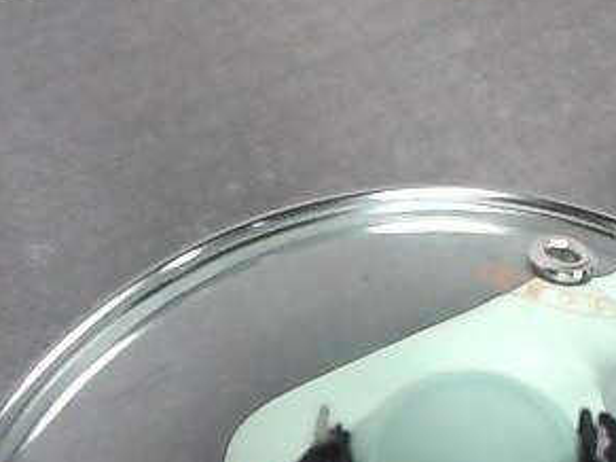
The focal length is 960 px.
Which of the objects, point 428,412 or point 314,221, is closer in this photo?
point 428,412

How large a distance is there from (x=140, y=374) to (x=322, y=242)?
4.1 cm

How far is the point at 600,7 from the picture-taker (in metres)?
0.58

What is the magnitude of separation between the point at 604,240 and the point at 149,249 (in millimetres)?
356

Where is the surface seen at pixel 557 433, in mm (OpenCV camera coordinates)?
(29, 24, 110)

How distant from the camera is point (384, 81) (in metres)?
0.56

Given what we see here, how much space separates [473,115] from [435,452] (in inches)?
17.54

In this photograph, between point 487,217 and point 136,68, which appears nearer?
point 487,217

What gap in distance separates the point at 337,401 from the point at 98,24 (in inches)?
18.64

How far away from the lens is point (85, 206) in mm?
531

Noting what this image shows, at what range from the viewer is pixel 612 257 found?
181 mm

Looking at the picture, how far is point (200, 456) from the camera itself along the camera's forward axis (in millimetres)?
179

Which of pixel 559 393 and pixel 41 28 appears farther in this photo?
pixel 41 28

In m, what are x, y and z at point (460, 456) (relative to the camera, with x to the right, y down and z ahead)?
(0.017, 0.026, 0.109)

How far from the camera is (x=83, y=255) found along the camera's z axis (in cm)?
51.4

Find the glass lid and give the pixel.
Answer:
(159,437)

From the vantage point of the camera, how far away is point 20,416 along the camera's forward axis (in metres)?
0.17

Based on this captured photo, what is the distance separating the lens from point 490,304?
0.18 metres
